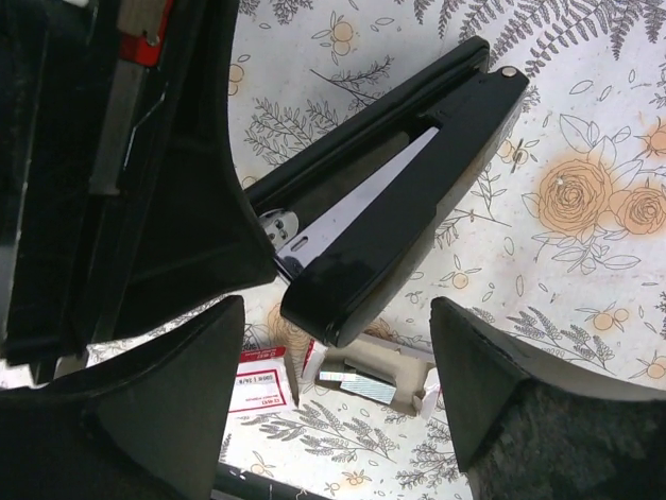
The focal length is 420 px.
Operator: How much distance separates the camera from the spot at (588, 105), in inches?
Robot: 8.6
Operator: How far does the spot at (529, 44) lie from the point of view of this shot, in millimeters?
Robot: 214
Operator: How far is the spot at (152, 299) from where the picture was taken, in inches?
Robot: 4.9
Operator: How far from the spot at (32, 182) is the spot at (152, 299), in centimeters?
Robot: 5.7
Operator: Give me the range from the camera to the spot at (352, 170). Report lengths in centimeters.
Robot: 17.9
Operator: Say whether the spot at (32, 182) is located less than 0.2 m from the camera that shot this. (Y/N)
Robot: Y.
